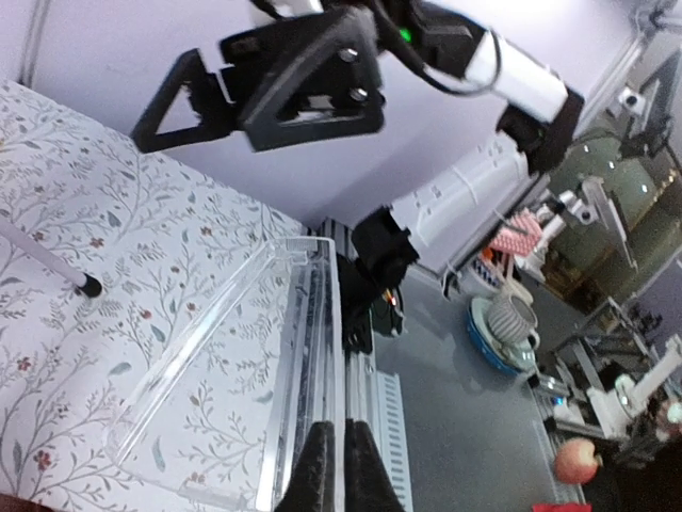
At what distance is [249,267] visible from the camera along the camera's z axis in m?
0.49

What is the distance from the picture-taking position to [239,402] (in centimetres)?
33.3

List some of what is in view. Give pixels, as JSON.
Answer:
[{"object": "clear plastic panel", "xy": [214, 351]}]

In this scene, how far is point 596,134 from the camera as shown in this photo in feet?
1.86

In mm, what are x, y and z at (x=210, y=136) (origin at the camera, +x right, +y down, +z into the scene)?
(-88, -79, 231)

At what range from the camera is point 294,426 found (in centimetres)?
34.7

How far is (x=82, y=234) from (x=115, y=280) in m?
0.08

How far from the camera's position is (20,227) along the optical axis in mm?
309

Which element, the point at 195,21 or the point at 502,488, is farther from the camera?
the point at 195,21

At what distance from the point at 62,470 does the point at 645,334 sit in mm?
3695

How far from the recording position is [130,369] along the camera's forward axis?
0.29 meters

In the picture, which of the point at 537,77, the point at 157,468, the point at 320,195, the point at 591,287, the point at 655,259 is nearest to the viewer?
the point at 157,468

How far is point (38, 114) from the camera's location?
44.9 centimetres

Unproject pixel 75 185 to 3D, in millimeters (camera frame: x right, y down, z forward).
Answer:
(-362, -92, 405)

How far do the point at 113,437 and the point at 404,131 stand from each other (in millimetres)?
624

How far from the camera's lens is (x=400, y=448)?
1.270ft

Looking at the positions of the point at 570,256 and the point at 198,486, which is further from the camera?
the point at 570,256

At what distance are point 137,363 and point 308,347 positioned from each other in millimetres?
209
